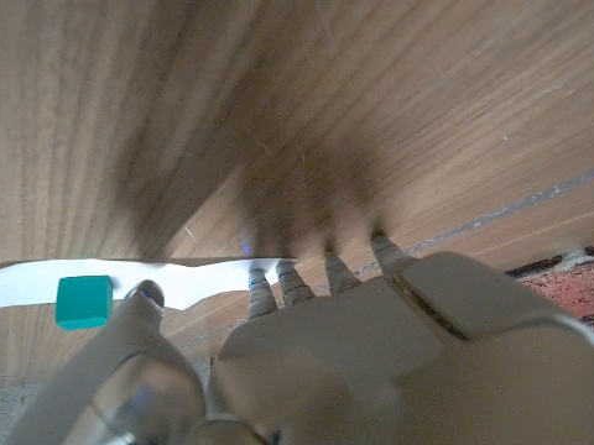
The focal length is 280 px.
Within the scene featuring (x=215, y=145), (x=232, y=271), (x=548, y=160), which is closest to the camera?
(x=215, y=145)

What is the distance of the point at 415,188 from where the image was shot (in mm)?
149

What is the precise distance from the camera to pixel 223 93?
0.252 ft

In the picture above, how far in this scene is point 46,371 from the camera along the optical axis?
466mm

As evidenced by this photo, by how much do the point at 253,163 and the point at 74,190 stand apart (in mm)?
67

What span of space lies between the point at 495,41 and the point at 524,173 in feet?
0.337

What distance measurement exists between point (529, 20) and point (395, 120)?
38 mm

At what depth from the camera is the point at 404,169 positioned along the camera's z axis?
0.433 feet

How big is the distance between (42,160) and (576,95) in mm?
187

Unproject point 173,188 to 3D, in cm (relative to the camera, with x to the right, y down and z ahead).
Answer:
(-5.0, -1.2, 10.6)

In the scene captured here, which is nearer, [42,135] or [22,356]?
[42,135]

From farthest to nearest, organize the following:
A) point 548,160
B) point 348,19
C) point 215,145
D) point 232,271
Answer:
point 232,271 → point 548,160 → point 215,145 → point 348,19

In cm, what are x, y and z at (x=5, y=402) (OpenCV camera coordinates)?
(-75.6, 42.9, 62.9)

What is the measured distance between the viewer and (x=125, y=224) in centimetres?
11.9

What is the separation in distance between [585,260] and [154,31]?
499mm

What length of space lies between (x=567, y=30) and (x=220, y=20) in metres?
0.097

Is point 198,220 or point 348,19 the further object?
point 198,220

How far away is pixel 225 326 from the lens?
1.293 ft

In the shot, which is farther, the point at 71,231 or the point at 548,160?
the point at 548,160

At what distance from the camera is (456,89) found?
9.7 centimetres

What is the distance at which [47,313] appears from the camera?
20.0 cm

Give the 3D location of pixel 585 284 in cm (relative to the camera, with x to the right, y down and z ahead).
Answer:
(34.4, 7.0, 36.9)

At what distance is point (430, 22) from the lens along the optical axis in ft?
0.246
